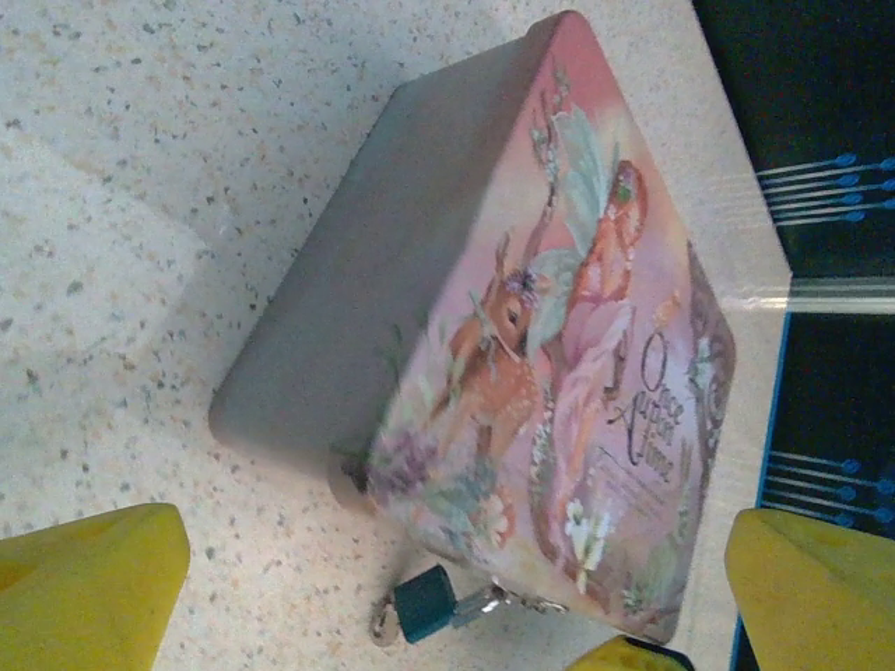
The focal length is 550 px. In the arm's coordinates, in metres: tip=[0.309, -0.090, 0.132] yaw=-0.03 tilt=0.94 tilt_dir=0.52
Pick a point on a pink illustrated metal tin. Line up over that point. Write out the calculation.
Pink illustrated metal tin: pixel (420, 280)
Going straight down, the gripper lands at: (169, 432)
Gap right in the picture: about 0.037 m
Gap up in the picture: about 0.047 m
Picture right, in the arm's axes = (cos(yaw), sin(yaw)) = (cos(-0.03), sin(-0.03)) = (1.000, -0.030)
Picture up, in the arm's axes = (-sin(yaw), cos(yaw)) = (0.030, 1.000)
Move = gap right * picture right + gap up * picture up = 0.037 * (1.000, -0.030) + 0.047 * (0.030, 1.000) = (0.038, 0.046) m
Target = tip + move = (0.309, -0.090) + (0.038, 0.046) = (0.347, -0.044) m
Length of the move = sqrt(0.038^2 + 0.046^2) = 0.060 m
Lined up before moving (within 0.02 m)? 0.060 >= 0.02, so no
